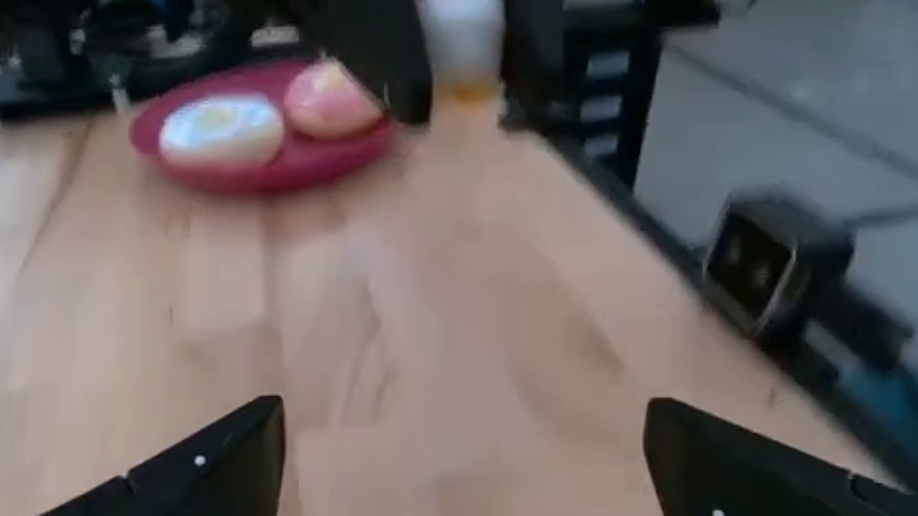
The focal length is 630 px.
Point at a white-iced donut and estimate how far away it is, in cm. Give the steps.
Pixel: (224, 132)
Endpoints: (162, 131), (284, 131)
Apparent span = 284 − 162 = 122 px
Actual span ≈ 7.8 cm
Distance = focal length × actual span / apparent span = 630 × 7.8 / 122 = 40.3 cm
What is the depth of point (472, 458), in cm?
22.4
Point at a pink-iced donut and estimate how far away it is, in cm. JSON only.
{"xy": [332, 109], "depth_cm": 42.9}
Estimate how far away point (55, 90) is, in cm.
53.1
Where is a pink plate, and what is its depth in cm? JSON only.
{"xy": [311, 161], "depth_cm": 38.5}
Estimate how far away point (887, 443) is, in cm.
21.3
